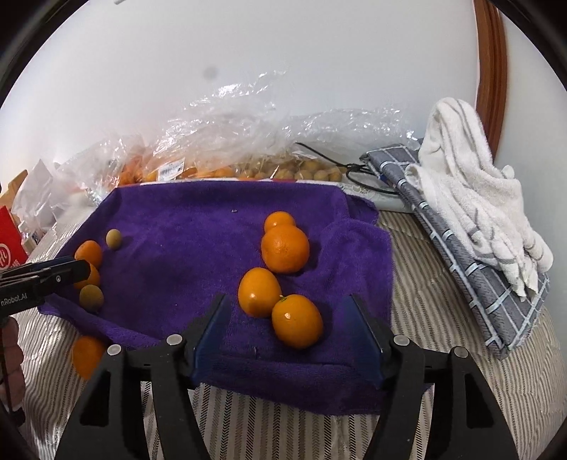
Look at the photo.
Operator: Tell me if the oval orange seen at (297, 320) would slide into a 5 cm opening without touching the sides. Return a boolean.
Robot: True
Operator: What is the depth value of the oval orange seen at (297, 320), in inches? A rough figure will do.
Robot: 5
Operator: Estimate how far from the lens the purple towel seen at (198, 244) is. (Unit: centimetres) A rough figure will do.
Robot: 21
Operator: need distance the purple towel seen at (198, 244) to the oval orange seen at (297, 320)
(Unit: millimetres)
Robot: 140
